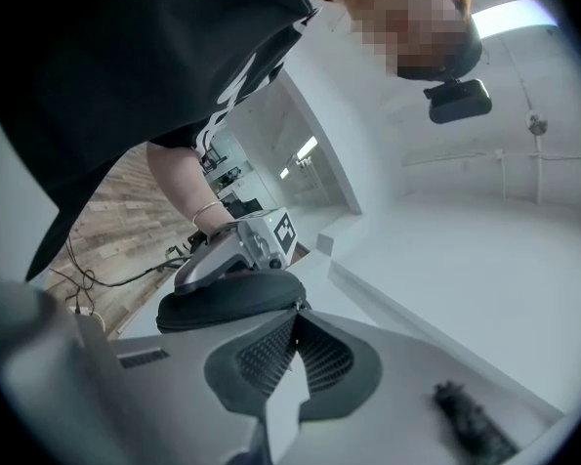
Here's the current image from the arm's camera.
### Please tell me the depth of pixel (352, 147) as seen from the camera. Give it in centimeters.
140.5 cm

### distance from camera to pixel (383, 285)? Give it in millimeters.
865 mm

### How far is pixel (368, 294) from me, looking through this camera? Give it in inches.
39.7 in

